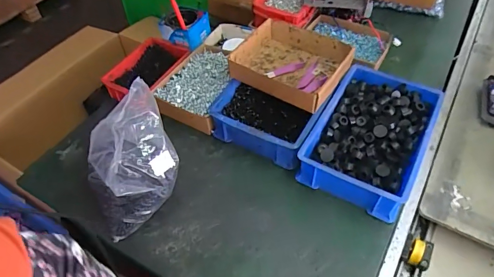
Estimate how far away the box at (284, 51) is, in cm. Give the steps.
Opposite edges: (243, 41), (338, 84)
True span: about 22.5 cm
Span in pixels = sqrt((338 - 243)^2 + (84 - 41)^2) = 104 px
Focal length: about 360 px
Depth = focal length * true span / span in pixels = 360 * 22.5 / 104 = 77.9 cm
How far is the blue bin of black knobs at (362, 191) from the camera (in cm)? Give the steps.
Opposite edges: (398, 78), (342, 199)
True span: about 27.0 cm
Span in pixels = sqrt((398 - 342)^2 + (199 - 78)^2) = 133 px
Depth = focal length * true span / span in pixels = 360 * 27.0 / 133 = 73.1 cm
